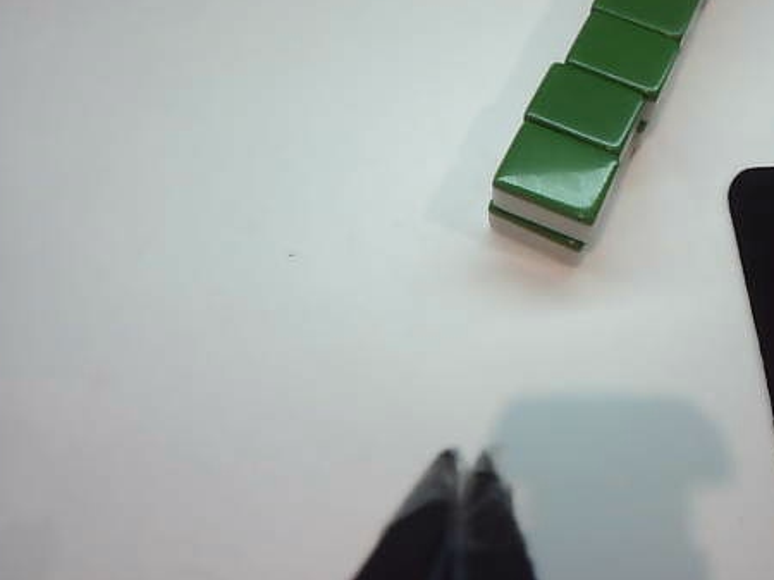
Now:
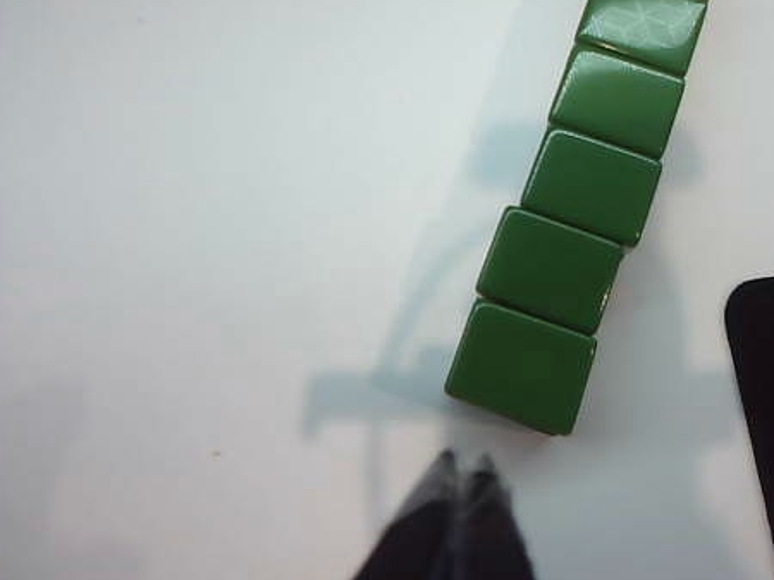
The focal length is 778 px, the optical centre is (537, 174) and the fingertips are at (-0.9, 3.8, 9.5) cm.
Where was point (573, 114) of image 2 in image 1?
[611, 0]
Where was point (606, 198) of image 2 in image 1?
[633, 59]
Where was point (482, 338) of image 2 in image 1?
[524, 146]
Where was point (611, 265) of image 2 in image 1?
[634, 107]
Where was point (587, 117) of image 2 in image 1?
[622, 3]
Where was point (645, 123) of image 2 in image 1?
[670, 10]
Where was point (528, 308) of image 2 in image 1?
[564, 129]
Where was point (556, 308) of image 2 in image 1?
[587, 131]
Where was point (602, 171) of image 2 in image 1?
[631, 41]
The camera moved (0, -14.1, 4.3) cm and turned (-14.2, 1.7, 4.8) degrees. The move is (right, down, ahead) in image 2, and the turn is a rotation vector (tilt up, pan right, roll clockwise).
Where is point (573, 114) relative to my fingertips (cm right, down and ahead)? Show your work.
In image 1: (611, 0)
Lens distortion: small
Corrected for the turn = (611, 0) rotated by (14.2, -1.7, -4.8) degrees = (569, -224)
Disparity in y = -224 − 114 = -338 px
Pixels from centre = -224 − 174 = -398 px
Depth = (focal length × move down − pixels from centre × move ahead) ÷ disparity = (778 × (-14.1) − (-398) × 4.3) ÷ (-338) = (-10969.8 − (-1711.4)) ÷ (-338) = -9258.4 ÷ (-338) = 27.4 cm
Right of the camera = (x − centre x) × depth ÷ focal length = (573 − 537) × 27.4 ÷ 778 = 1.3 cm
Down from the camera = (y − centre y) × depth ÷ focal length = (114 − 174) × 27.4 ÷ 778 = -2.1 cm
Offset = (right, down, depth) − fingertips = (1.3, -2.1, 27.4) − (-0.9, 3.8, 9.5) = (2.2, -5.9, 17.9) cm
Between the fingers? no
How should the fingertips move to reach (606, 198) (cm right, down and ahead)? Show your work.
In image 1: (633, 59)
Lens distortion: small
Corrected for the turn = (633, 59) rotated by (14.2, -1.7, -4.8) degrees = (597, -157)
Disparity in y = -157 − 198 = -355 px
Pixels from centre = -157 − 174 = -331 px
Depth = (focal length × move down − pixels from centre × move ahead) ÷ disparity = (778 × (-14.1) − (-331) × 4.3) ÷ (-355) = (-10969.8 − (-1423.3)) ÷ (-355) = -9546.5 ÷ (-355) = 26.9 cm
Right of the camera = (x − centre x) × depth ÷ focal length = (606 − 537) × 26.9 ÷ 778 = 2.4 cm
Down from the camera = (y − centre y) × depth ÷ focal length = (198 − 174) × 26.9 ÷ 778 = 0.8 cm
Offset = (right, down, depth) − fingertips = (2.4, 0.8, 26.9) − (-0.9, 3.8, 9.5) = (3.3, -3.0, 17.4) cm
Between the fingers? no
